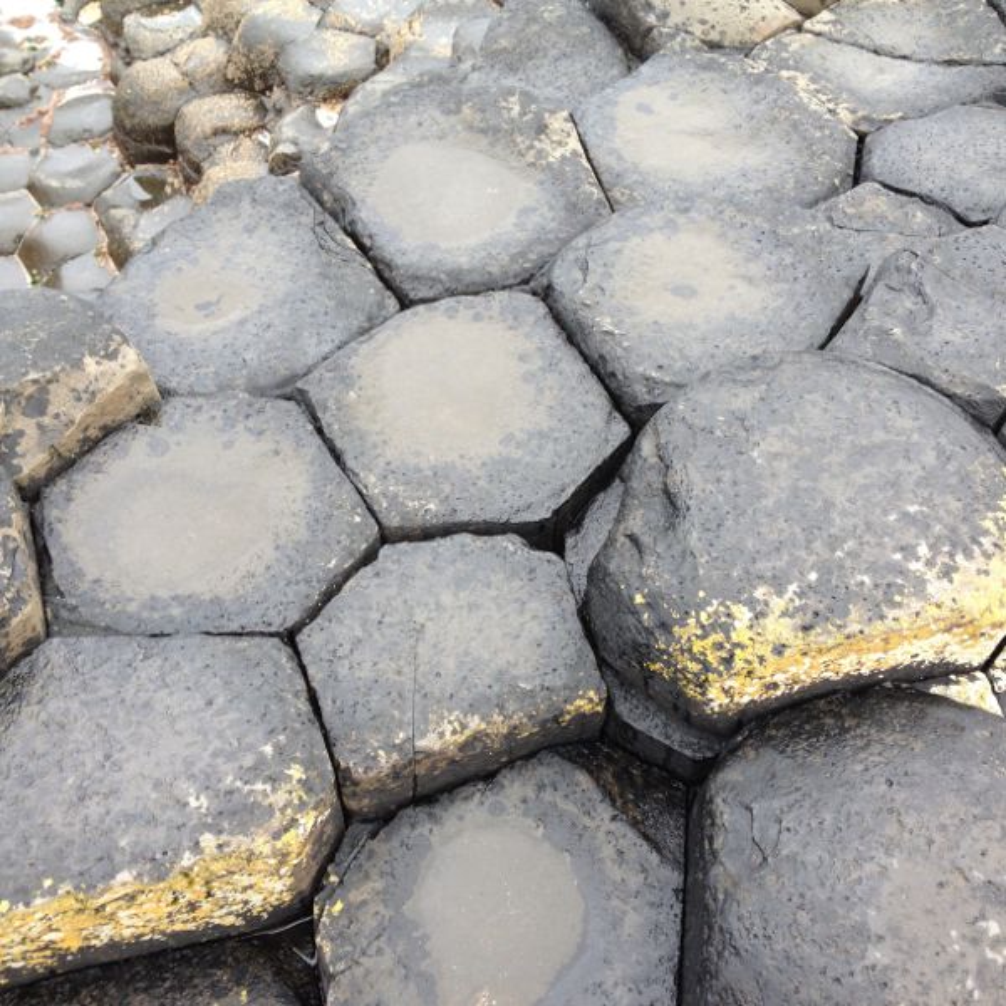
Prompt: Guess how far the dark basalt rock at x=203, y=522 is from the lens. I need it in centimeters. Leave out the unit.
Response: 218

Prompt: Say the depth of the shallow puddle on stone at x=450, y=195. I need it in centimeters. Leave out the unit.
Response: 259

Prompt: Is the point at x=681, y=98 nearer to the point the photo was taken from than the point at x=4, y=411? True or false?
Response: false

